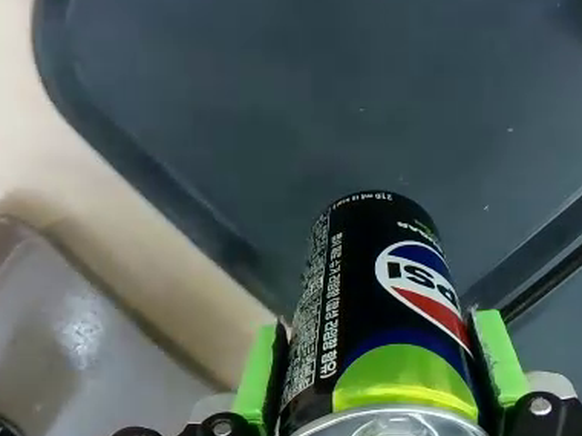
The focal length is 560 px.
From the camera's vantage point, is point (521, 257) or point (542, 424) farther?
point (521, 257)

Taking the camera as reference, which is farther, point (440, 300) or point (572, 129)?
point (572, 129)

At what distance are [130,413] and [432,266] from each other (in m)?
0.239

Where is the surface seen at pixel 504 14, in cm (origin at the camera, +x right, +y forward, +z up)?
(9.0, 21.3, 8.6)

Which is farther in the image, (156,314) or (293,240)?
(156,314)

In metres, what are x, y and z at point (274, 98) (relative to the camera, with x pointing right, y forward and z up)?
(-0.007, 0.236, 0.051)

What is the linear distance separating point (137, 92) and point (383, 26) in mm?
112

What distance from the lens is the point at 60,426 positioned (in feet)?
1.089

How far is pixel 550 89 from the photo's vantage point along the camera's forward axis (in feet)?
0.736

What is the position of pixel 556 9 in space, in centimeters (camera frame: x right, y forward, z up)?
(11.5, 21.0, 9.0)

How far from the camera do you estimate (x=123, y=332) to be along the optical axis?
0.293m

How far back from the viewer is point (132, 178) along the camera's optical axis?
0.251m

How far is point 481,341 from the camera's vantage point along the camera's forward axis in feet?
0.438

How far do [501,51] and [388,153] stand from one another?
0.068m

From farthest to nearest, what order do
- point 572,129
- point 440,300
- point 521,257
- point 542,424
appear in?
point 521,257
point 572,129
point 440,300
point 542,424

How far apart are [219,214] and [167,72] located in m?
0.071

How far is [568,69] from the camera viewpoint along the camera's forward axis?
22.0 cm

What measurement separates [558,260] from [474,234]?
0.163ft

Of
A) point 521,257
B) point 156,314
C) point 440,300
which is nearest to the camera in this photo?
point 440,300

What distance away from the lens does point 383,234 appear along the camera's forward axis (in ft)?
0.552

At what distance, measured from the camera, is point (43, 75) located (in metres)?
0.232

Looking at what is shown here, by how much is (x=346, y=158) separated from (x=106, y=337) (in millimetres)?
167

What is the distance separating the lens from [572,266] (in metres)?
0.259
